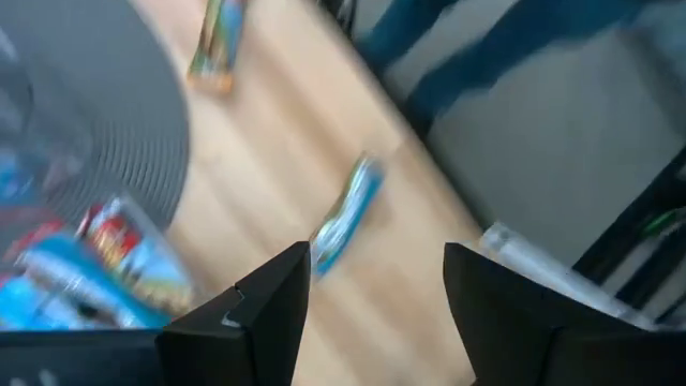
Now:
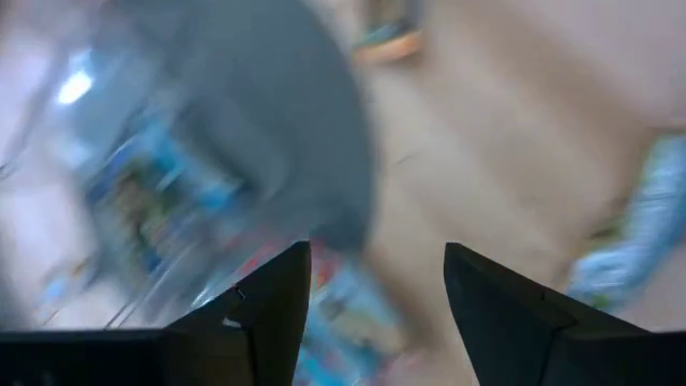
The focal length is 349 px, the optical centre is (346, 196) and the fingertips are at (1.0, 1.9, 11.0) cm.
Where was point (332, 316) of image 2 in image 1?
[131, 283]
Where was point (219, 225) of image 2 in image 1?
out of view
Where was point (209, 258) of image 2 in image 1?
out of view
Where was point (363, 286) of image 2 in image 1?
[162, 259]
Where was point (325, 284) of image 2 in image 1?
[125, 256]
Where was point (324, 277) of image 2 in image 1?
[124, 249]
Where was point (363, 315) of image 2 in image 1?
[160, 282]
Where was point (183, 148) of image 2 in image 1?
out of view
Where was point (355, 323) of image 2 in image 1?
[152, 287]
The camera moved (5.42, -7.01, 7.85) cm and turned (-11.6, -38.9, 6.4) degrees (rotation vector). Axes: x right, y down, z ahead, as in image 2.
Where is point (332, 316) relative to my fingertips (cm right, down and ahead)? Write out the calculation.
In image 1: (131, 283)
Lens distortion: small
With the camera's turn undone = (131, 283) rotated by (11.6, 38.9, -6.4) degrees = (398, 209)
Shift in y = 209 - 316 = -107 px
Pixels from centre = 209 - 196 = 13 px
Depth = (focal length * move down - pixels from centre * move ahead) / shift = (349 * (-7.01) - 13 * 7.85) / (-107) = (-2446.49 - 102.05) / (-107) = -2548.54 / (-107) = 23.8 cm
Right of the camera = (x - centre x) * depth / focal length = (332 - 346) * 23.8 / 349 = -1.0 cm
Down from the camera = (y - centre y) * depth / focal length = (316 - 196) * 23.8 / 349 = 8.2 cm
Offset = (right, down, depth) - fingertips = (-1.0, 8.2, 23.8) - (1.0, 1.9, 11.0) = (-2.0, 6.3, 12.8) cm
Would closing now pinch that exact spot? no
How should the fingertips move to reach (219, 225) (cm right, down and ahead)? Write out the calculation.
In image 1: out of view, so can't triangulate
Estimated depth ~ 30.5 cm
Right of the camera = (x - centre x) * depth / focal length = (219 - 346) * 30.5 / 349 = -11.1 cm
Down from the camera = (y - centre y) * depth / focal length = (225 - 196) * 30.5 / 349 = 2.5 cm
Offset = (right, down, depth) - fingertips = (-11.1, 2.5, 30.5) - (1.0, 1.9, 11.0) = (-12.1, 0.6, 19.5) cm
Would closing now pinch that exact spot? no
